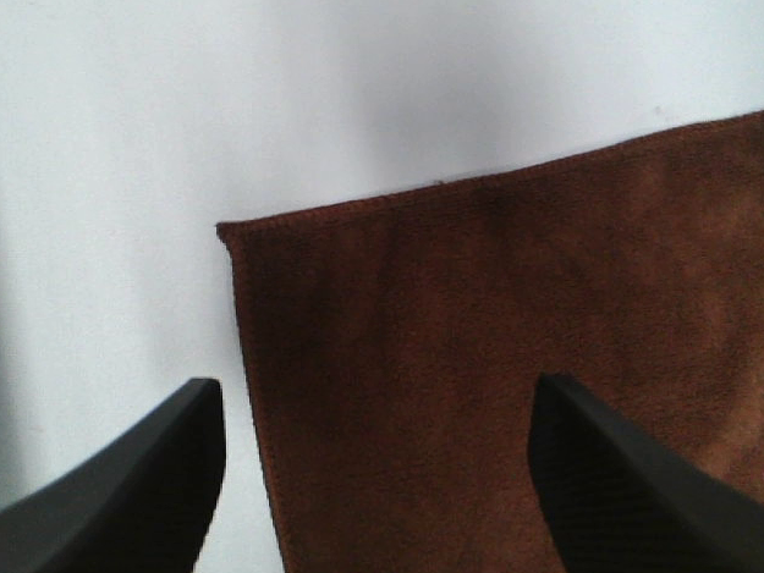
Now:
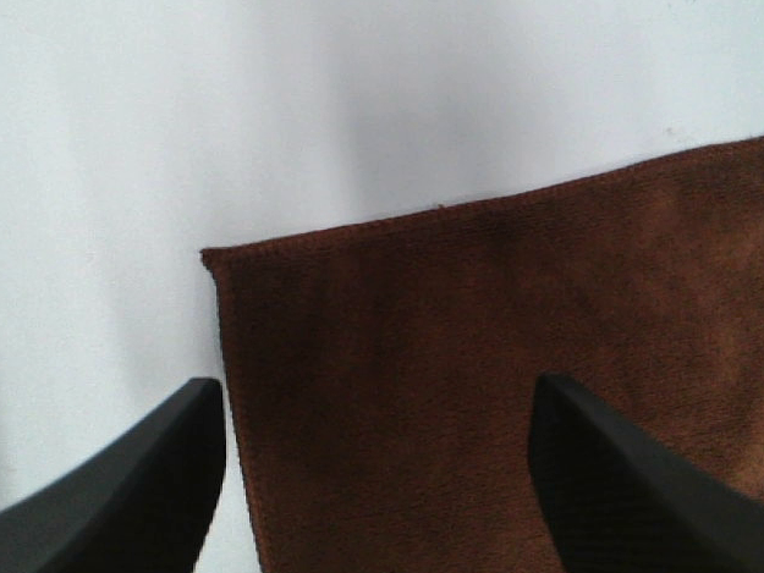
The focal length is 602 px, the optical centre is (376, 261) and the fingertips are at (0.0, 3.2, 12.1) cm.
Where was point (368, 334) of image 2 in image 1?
[372, 302]
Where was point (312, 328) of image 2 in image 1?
[321, 297]
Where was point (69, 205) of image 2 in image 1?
[94, 183]
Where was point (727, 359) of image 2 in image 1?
[713, 327]
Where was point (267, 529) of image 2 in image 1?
[279, 486]
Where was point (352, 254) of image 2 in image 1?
[357, 227]
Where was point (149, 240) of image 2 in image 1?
[168, 214]
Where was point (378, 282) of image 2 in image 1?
[382, 254]
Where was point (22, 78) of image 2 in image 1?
[51, 69]
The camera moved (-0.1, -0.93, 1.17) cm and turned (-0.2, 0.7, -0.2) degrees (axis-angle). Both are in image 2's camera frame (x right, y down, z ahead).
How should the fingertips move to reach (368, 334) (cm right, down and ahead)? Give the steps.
Same point in image 1: (372, 302)
Lens distortion: small
Corrected for the turn = (372, 302) rotated by (0.2, -0.7, 0.2) degrees = (365, 300)
Parallax in y = 300 - 334 = -34 px
Pixels from centre = 300 - 261 = 39 px
Depth = (focal length * move down - pixels from centre * move ahead) / parallax = (602 * (-0.93) - 39 * 1.17) / (-34) = (-559.86 - 45.63) / (-34) = -605.49 / (-34) = 17.8 cm
Right of the camera = (x - centre x) * depth / focal length = (368 - 376) * 17.8 / 602 = -0.2 cm
Down from the camera = (y - centre y) * depth / focal length = (334 - 261) * 17.8 / 602 = 2.2 cm
From the fingertips = (right, down, depth) - fingertips = (-0.2, 2.2, 17.8) - (0.0, 3.2, 12.1) = (-0.2, -1.0, 5.7) cm
If I closed now, would that point be between the fingertips? no
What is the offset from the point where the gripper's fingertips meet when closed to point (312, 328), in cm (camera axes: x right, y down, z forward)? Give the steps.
Same point in image 1: (321, 297)
Lens distortion: small
Corrected for the turn = (321, 297) rotated by (0.2, -0.7, 0.2) degrees = (313, 295)
Parallax in y = 295 - 328 = -33 px
Pixels from centre = 295 - 261 = 34 px
Depth = (focal length * move down - pixels from centre * move ahead) / parallax = (602 * (-0.93) - 34 * 1.17) / (-33) = (-559.86 - 39.78) / (-33) = -599.64 / (-33) = 18.2 cm
Right of the camera = (x - centre x) * depth / focal length = (312 - 376) * 18.2 / 602 = -1.9 cm
Down from the camera = (y - centre y) * depth / focal length = (328 - 261) * 18.2 / 602 = 2.0 cm
From the fingertips = (right, down, depth) - fingertips = (-1.9, 2.0, 18.2) - (0.0, 3.2, 12.1) = (-1.9, -1.2, 6.1) cm
If I closed now, would that point be between the fingertips? no
